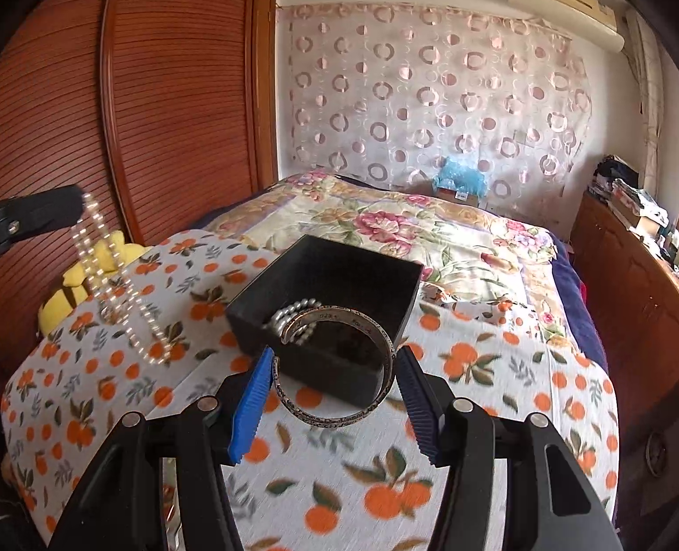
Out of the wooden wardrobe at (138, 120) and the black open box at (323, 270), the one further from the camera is the wooden wardrobe.
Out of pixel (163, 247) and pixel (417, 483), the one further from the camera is pixel (163, 247).
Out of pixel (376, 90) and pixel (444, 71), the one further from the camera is pixel (376, 90).
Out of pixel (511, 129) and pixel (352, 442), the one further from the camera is pixel (511, 129).
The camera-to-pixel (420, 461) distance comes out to 0.155 m.
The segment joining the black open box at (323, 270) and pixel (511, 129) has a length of 1.900 m.
